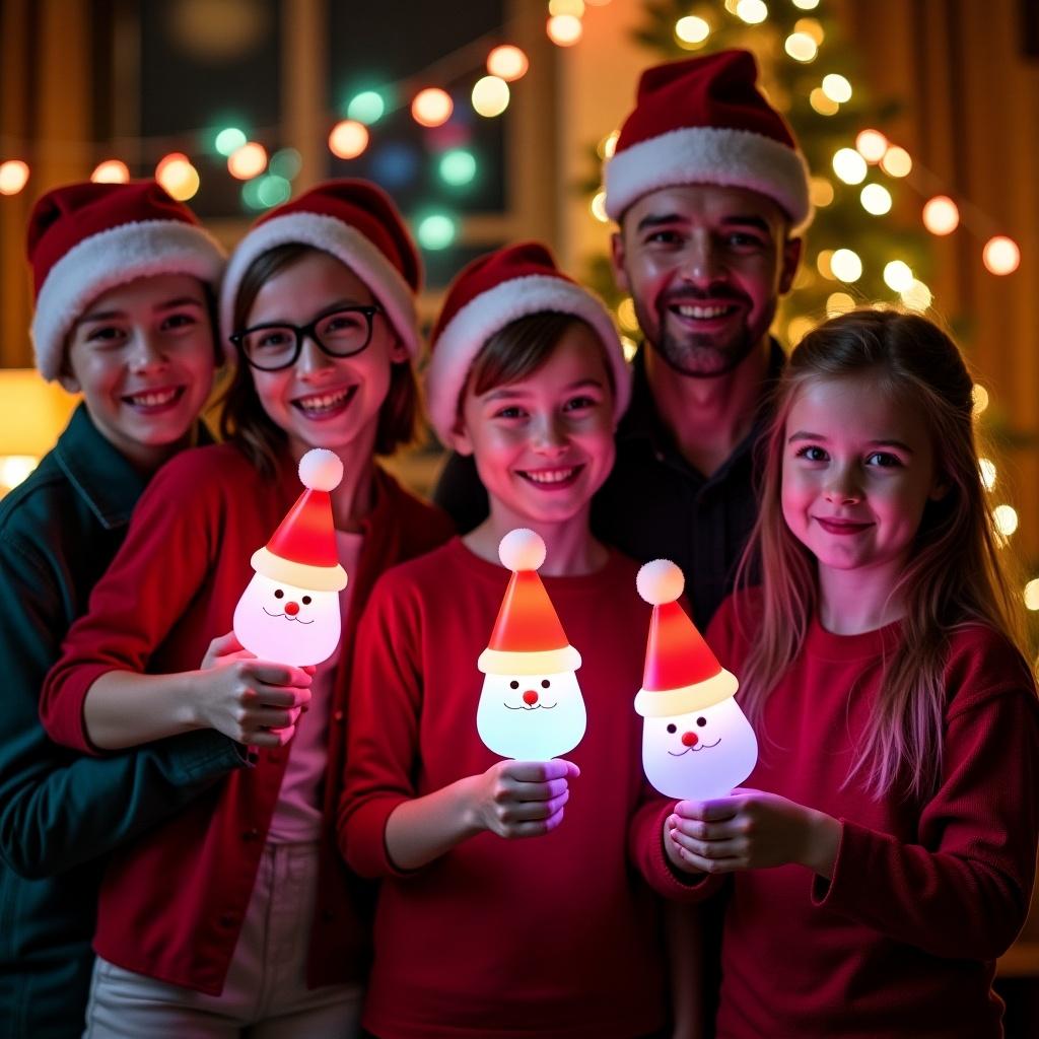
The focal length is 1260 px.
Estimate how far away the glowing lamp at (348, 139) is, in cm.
414.5
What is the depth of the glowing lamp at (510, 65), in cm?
451.6
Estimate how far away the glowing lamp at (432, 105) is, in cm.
418.0
